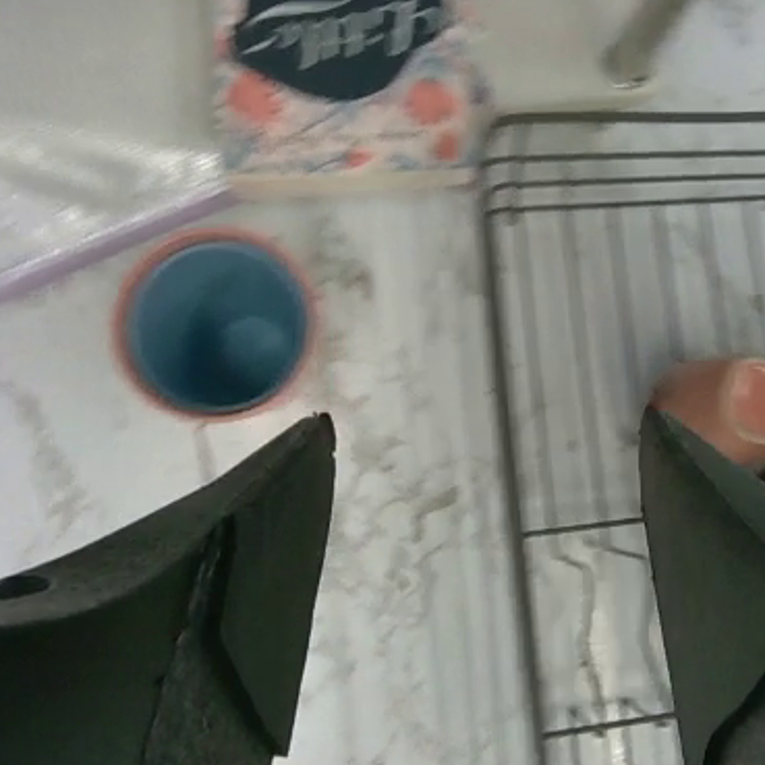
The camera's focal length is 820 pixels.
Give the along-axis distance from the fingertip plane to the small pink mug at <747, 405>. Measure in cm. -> 14.5cm
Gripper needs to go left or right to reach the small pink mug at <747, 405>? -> Right
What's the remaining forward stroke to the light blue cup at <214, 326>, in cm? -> 20.9cm
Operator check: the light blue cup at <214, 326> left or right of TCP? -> Left
